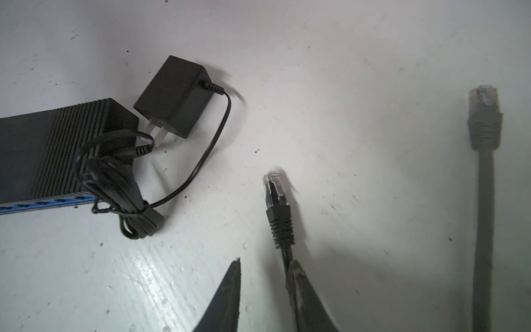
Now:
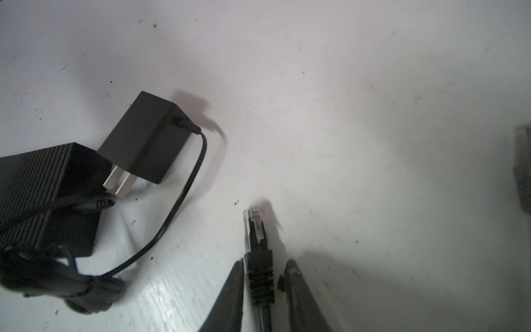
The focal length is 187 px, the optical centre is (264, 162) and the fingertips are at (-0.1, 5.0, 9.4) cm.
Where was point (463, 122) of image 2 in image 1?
[434, 88]
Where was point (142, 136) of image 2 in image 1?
[176, 92]
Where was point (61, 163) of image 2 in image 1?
[101, 114]
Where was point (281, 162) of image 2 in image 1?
[293, 119]
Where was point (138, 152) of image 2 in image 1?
[174, 105]
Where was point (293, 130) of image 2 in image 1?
[301, 94]
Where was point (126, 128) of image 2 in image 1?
[160, 86]
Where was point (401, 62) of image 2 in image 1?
[388, 41]
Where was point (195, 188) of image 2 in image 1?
[220, 140]
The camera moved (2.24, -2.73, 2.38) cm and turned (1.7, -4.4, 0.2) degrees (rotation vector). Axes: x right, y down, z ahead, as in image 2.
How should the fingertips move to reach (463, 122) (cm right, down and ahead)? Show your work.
Same point in image 1: (434, 88)
Lens distortion: small, but non-square pixels can throw off triangulation
Depth: about 10.9 cm
Right of the camera: about 11.7 cm
Down from the camera: about -2.2 cm
From the fingertips = (right, down, depth) - fingertips = (11.7, -2.2, 10.9) - (-0.1, 5.0, 9.4) = (11.8, -7.2, 1.5) cm
Between the fingers? no
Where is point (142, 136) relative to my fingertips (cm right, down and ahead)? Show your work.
Same point in image 1: (176, 92)
Lens distortion: small
Corrected for the turn = (176, 92) rotated by (-1.7, 4.4, -0.2) degrees = (194, 101)
Disparity in x = 194 - 142 = 52 px
Pixels from centre = 194 - 264 = -70 px
Depth = (focal length * move right - pixels from centre * move ahead) / disparity = (187 * 2.24 - (-70) * 2.38) / 52 = (418.88 - (-166.6)) / 52 = 585.48 / 52 = 11.3 cm
Right of the camera = (x - centre x) * depth / focal length = (142 - 264) * 11.3 / 187 = -7.4 cm
Down from the camera = (y - centre y) * depth / focal length = (136 - 162) * 11.3 / 187 = -1.6 cm
From the fingertips = (right, down, depth) - fingertips = (-7.4, -1.6, 11.3) - (-0.1, 5.0, 9.4) = (-7.3, -6.6, 1.9) cm
Between the fingers? no
